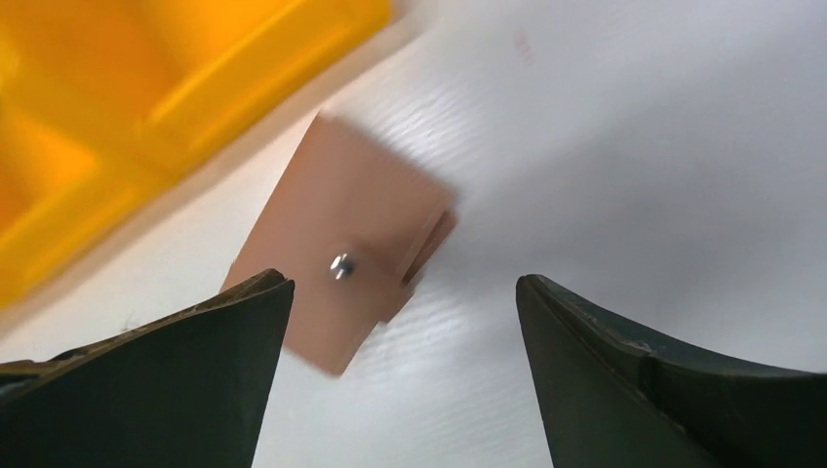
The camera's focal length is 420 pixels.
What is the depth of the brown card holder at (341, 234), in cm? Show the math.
Physical size ≈ 8.2 cm
Edges: (267, 203), (411, 293)
Size in the image = √((411 - 267)² + (293 - 203)²) = 170 px
Distance = focal length · physical size / size in the image = 420 · 8.2 / 170 = 20.3 cm
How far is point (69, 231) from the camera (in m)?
0.20
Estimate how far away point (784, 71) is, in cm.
16.4
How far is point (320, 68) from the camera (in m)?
0.18
